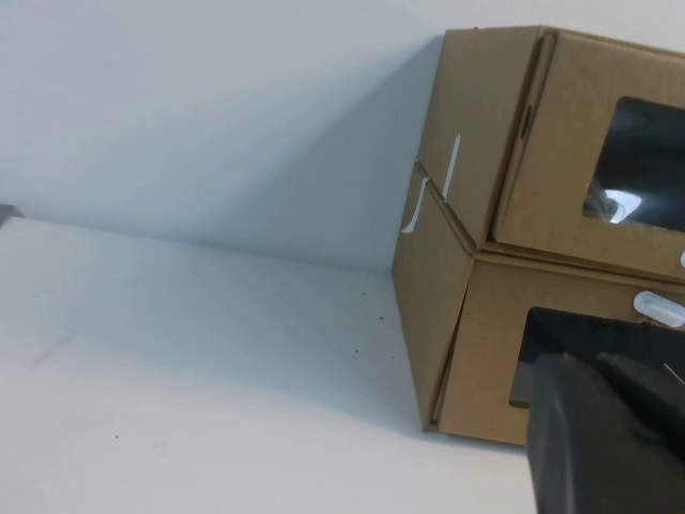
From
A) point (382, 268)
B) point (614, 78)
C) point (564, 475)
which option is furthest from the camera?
point (382, 268)

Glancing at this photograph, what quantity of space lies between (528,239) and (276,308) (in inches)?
11.00

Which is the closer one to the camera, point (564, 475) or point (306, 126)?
point (564, 475)

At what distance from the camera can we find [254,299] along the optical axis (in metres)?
0.608

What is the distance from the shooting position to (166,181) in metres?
0.669

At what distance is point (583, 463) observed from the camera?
82mm

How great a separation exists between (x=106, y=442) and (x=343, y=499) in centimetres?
14.2

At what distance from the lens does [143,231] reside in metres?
0.690

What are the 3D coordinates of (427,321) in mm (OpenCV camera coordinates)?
(68, 42, 479)

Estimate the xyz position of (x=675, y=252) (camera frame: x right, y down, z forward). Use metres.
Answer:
(0.198, -0.008, 0.381)

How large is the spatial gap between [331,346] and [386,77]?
272 millimetres

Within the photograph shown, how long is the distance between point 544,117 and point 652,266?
11.3cm

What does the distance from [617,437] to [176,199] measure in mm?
631

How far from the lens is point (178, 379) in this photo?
1.509ft

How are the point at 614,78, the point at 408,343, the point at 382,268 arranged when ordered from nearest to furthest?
the point at 614,78, the point at 408,343, the point at 382,268

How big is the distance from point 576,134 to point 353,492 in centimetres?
23.9

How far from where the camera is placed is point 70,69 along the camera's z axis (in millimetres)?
619

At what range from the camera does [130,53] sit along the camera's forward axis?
61.5 centimetres

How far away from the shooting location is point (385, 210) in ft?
2.273

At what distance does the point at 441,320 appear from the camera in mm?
439

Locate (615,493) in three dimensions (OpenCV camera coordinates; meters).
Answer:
(0.032, 0.026, 0.075)

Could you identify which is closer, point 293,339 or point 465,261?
point 465,261
